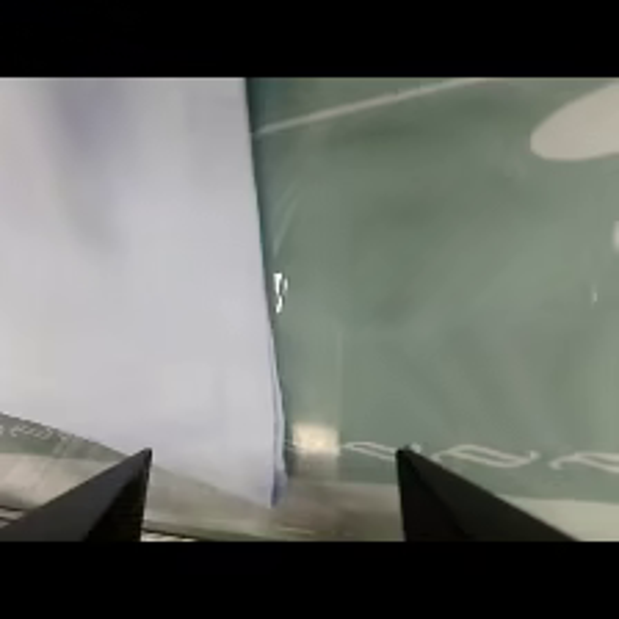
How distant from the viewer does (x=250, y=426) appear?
273mm

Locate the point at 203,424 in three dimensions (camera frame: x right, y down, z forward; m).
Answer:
(-0.029, 0.036, 0.284)

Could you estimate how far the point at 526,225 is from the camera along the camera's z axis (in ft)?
0.54

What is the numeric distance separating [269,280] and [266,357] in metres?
0.04

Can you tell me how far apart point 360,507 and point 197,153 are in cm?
17.4

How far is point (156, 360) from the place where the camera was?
0.864 feet

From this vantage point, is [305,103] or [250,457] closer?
[305,103]

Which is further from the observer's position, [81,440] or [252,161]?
[81,440]

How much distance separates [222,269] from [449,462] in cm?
11.3

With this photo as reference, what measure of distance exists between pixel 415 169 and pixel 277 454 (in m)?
0.15

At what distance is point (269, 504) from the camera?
31.2cm

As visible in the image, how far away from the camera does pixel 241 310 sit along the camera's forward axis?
0.22 meters

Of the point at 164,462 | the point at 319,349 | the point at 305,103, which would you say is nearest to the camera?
the point at 305,103

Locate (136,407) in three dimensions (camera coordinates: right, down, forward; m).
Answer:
(-0.061, 0.030, 0.295)

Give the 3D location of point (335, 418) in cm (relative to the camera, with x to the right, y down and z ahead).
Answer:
(2.6, 2.9, 24.7)

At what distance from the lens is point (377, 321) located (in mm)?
205

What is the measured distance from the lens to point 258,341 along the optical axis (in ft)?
0.76

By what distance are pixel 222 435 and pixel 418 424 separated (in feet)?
0.30

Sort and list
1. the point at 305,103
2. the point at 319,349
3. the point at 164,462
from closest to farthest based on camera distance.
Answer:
the point at 305,103
the point at 319,349
the point at 164,462

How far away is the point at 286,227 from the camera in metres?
0.19

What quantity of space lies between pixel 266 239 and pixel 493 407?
0.10 meters

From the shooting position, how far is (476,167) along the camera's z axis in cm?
15.8

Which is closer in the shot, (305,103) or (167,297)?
(305,103)
